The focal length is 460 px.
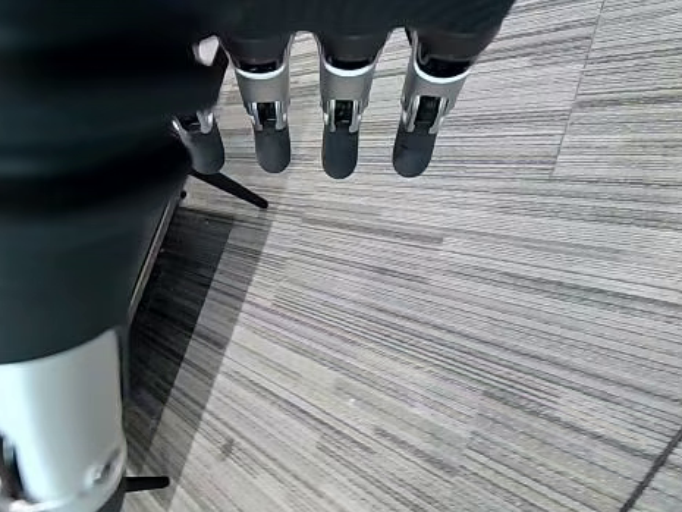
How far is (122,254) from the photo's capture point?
2.72 inches

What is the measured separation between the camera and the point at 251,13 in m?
0.077

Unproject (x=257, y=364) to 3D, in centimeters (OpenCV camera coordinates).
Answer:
(-16.8, 21.8, 90.5)

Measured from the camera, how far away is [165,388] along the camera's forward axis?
1070 mm

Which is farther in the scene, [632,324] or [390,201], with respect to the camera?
[390,201]

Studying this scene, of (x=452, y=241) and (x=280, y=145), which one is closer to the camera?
(x=280, y=145)

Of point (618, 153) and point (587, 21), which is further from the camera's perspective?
point (587, 21)

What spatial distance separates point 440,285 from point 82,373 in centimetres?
67.4

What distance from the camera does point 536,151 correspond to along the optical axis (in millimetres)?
697

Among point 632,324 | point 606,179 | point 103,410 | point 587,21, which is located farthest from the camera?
point 587,21

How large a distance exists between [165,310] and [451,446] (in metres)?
0.824

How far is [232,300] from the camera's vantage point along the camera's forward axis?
1.015m

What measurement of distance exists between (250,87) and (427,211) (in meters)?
0.646

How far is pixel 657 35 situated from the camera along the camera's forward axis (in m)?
0.646

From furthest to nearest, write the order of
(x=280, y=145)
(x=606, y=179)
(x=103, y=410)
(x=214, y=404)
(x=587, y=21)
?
(x=214, y=404) > (x=587, y=21) > (x=606, y=179) > (x=280, y=145) > (x=103, y=410)

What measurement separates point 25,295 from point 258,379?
34.34 inches

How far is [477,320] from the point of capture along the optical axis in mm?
667

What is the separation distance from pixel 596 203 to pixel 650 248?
0.283 feet

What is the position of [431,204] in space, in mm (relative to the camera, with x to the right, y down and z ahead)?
(147, -83, 774)

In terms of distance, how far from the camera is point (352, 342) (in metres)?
0.783

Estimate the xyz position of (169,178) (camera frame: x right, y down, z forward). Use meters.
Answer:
(-0.027, -0.012, 0.070)

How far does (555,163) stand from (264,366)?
0.604 metres

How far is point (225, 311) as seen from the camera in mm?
1017
